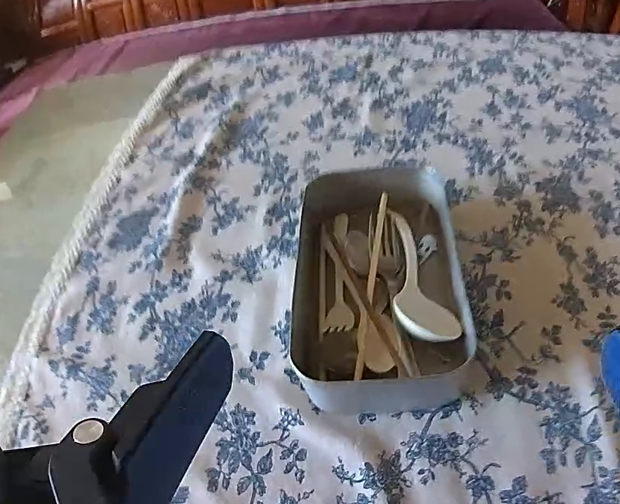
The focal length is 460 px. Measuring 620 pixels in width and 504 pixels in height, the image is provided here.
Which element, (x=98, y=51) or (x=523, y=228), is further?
(x=98, y=51)

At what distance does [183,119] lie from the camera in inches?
25.64

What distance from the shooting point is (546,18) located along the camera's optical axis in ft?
3.304

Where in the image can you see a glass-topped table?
[16,204]

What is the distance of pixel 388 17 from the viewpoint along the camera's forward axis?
3.669 feet

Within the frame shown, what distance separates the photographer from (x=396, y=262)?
1.298 ft

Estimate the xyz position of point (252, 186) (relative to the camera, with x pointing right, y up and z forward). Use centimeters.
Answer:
(-6.6, 7.2, 51.5)

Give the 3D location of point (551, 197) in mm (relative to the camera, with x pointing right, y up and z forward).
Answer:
(246, 54, 422)

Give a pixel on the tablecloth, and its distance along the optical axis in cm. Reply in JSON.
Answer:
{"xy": [569, 174], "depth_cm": 44.2}

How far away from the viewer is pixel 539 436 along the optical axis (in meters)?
0.274

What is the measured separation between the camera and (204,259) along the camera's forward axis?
44.9 cm

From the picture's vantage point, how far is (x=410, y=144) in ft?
1.692

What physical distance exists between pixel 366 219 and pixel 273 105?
11.26 inches

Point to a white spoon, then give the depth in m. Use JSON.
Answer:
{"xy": [423, 305], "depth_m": 0.337}

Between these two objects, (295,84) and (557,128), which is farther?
(295,84)

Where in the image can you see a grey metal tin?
[315,369]

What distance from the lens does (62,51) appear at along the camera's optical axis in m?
1.465

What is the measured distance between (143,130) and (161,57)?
0.655m

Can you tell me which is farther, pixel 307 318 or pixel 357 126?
pixel 357 126

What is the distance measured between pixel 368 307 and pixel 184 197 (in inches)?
10.42

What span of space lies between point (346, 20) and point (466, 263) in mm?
986
